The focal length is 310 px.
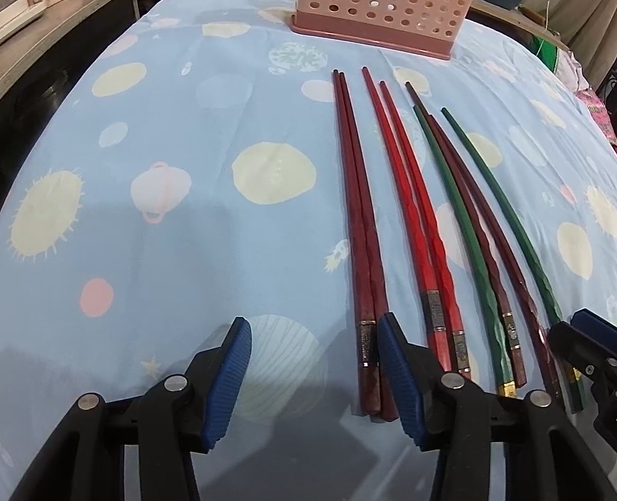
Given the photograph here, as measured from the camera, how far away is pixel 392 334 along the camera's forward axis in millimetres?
106

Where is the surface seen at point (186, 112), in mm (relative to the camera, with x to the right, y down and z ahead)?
(-82, -92, 183)

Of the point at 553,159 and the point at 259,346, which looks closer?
the point at 259,346

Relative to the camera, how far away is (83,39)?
0.347 meters

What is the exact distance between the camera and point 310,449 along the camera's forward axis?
0.342ft

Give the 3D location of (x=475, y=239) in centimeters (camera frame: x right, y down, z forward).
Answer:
(9.2, -0.5, 15.5)

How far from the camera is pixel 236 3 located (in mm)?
295

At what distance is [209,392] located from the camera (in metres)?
0.076

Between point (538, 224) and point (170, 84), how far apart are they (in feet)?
0.939

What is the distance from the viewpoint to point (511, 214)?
0.552 feet

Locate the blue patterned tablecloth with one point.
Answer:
(159, 140)

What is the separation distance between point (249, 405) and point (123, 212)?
0.115 metres

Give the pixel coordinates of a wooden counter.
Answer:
(31, 44)

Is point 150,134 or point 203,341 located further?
point 150,134

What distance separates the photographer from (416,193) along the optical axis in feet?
0.553

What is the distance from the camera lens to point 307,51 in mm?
234

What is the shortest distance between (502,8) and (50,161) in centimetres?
99.2

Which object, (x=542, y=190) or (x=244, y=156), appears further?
(x=542, y=190)

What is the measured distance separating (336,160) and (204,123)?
0.286ft
